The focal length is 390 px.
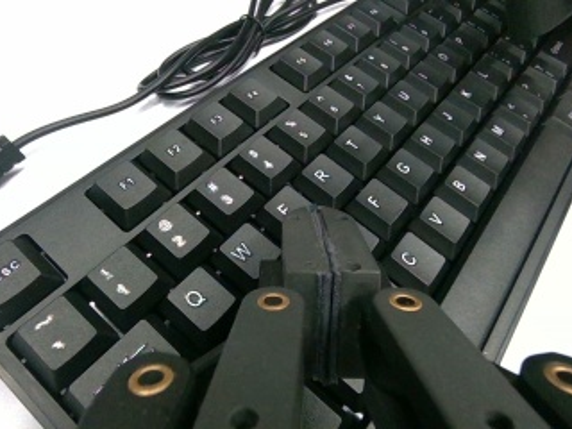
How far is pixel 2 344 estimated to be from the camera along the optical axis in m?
0.091

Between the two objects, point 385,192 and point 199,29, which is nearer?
point 385,192

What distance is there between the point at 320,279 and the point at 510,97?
0.146 m

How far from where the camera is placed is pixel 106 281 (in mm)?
99

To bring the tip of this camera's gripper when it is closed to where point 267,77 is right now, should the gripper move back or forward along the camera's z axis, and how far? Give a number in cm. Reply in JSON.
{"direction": "forward", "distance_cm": 4.0}

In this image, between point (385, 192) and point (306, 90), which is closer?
point (385, 192)

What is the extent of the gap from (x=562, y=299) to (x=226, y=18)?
0.197 metres

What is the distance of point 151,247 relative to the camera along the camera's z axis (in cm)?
10.9

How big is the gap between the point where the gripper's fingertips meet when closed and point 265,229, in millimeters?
16

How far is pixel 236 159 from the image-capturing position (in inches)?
5.03

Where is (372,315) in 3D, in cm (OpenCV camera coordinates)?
(1.5, 1.8, 6.8)

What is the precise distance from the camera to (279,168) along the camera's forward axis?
12.7cm

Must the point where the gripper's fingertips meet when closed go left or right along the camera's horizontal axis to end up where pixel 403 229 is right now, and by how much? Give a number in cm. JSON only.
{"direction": "right", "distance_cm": 3.1}

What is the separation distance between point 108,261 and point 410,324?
78 millimetres

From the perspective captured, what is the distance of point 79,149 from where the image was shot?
0.476 feet

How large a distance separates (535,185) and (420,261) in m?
0.063

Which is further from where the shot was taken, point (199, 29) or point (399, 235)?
point (199, 29)

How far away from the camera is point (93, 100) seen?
0.159 meters

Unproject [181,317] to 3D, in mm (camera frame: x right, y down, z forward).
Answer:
(-27, 26, 99)

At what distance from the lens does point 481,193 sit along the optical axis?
137 mm

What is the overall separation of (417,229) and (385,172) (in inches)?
0.94

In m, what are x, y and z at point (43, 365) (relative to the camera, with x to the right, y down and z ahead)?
(-0.056, 0.035, 0.088)

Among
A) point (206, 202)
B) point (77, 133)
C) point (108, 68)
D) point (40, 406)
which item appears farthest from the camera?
point (108, 68)

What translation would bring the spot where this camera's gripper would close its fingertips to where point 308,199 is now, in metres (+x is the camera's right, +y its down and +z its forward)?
(-0.001, -0.012, 0.014)

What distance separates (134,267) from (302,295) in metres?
0.052

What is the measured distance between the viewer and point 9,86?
0.513 ft

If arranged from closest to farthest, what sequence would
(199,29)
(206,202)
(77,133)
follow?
(206,202)
(77,133)
(199,29)
